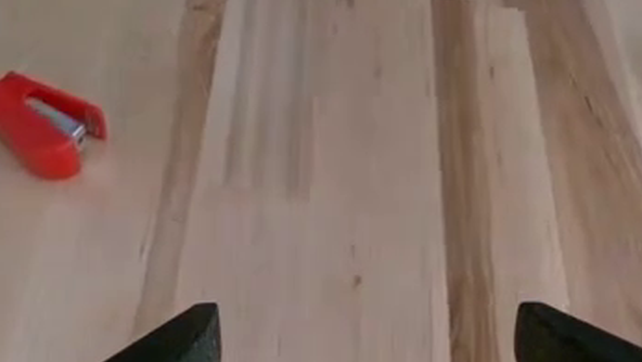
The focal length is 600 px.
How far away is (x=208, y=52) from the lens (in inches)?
9.33

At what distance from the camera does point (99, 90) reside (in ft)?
0.720

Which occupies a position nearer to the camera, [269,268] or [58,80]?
[269,268]

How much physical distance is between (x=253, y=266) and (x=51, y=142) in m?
0.073

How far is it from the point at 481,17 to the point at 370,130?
0.087m

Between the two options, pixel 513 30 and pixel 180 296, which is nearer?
pixel 180 296

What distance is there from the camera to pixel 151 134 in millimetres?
213

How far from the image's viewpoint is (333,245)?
0.660 feet

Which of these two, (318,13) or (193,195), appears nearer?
(193,195)

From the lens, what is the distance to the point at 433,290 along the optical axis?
0.198 meters

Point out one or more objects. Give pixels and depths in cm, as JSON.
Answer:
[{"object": "small red stapler", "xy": [38, 121], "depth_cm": 18.9}]

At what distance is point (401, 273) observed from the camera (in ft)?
0.655

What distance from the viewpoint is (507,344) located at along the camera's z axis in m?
0.192

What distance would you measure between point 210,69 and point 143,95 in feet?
0.090

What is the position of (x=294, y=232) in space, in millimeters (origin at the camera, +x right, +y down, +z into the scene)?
(-9, 18, 201)

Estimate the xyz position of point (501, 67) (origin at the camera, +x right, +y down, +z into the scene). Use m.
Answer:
(0.077, -0.048, 0.258)

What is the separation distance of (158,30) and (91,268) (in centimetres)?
10.2

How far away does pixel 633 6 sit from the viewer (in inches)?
11.65
